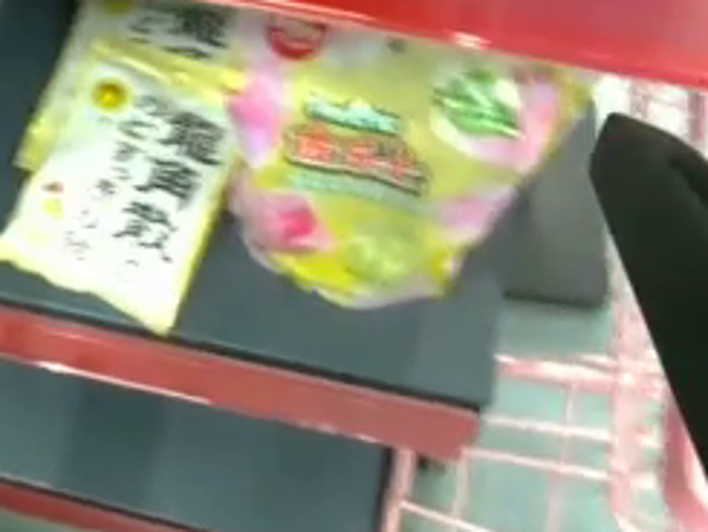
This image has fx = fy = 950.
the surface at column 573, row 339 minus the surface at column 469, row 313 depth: 21.0 inches
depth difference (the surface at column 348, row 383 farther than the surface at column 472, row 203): 3.4 inches
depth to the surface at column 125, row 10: 26.0 inches
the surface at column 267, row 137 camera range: 20.8 inches
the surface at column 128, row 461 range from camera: 37.7 inches
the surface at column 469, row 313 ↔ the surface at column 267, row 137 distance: 7.6 inches
